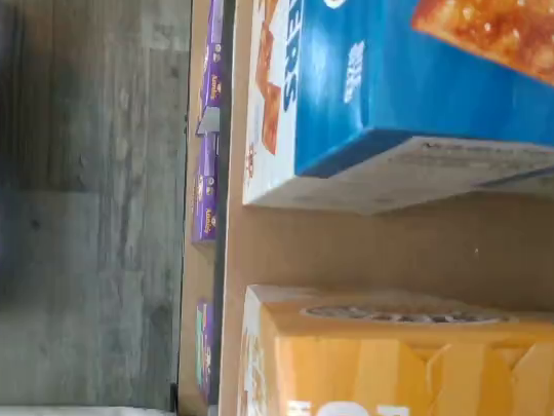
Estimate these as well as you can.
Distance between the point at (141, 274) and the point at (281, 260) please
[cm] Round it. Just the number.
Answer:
73
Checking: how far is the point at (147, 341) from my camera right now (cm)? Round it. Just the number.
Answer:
102
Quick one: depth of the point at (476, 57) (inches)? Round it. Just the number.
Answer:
5
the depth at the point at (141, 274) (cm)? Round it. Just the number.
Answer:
103
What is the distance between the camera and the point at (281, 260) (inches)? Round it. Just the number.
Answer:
13
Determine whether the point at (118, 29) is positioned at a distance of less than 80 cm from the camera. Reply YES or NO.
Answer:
NO
